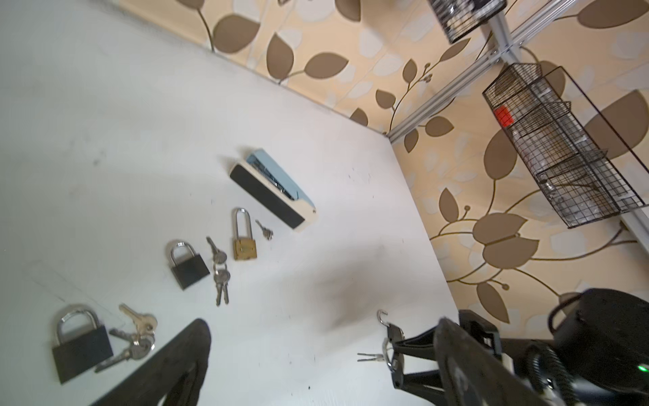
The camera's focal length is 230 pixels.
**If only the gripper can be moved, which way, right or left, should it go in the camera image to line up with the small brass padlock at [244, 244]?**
left

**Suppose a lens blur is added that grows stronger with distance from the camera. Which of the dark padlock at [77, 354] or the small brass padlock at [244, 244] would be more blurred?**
the small brass padlock

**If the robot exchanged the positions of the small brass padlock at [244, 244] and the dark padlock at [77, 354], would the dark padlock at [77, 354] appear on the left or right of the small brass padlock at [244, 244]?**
right

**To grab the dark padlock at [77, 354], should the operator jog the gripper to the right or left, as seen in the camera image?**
left

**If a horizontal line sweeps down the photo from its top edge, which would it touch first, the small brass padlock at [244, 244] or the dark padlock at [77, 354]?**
the small brass padlock

